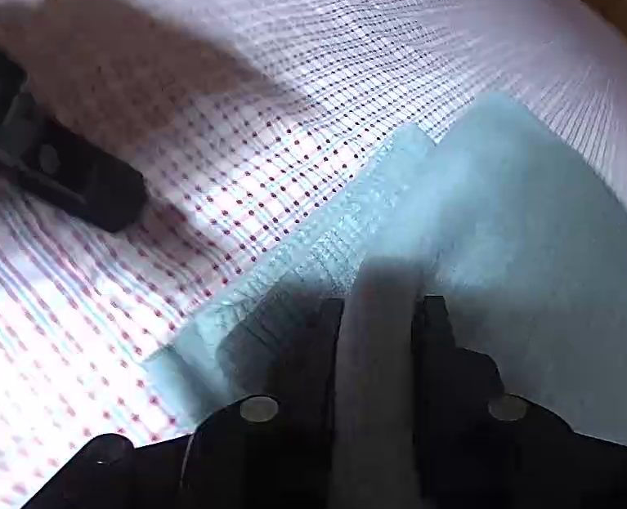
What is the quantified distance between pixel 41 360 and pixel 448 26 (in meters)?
0.369

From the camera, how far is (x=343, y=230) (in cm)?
17.0

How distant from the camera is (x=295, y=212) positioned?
0.549ft

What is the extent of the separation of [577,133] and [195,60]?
11.88 inches

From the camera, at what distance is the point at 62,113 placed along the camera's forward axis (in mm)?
146

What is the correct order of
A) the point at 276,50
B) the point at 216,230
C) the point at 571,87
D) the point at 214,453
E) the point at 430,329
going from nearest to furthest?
1. the point at 214,453
2. the point at 430,329
3. the point at 216,230
4. the point at 276,50
5. the point at 571,87

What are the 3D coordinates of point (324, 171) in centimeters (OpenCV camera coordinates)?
(0.4, -3.1, 18.5)

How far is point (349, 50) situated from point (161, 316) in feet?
0.625

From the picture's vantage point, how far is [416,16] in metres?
0.337

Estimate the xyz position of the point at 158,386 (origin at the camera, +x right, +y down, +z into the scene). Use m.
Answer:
(-0.038, 0.032, 0.115)

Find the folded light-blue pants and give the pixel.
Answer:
[515, 224]

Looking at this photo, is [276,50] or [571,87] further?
[571,87]

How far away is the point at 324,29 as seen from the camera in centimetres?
25.9

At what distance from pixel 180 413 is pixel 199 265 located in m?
0.043

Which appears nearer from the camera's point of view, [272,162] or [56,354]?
[56,354]

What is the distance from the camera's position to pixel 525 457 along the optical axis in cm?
6.7

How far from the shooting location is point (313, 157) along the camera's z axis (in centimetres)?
18.8

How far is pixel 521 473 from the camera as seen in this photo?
0.064m
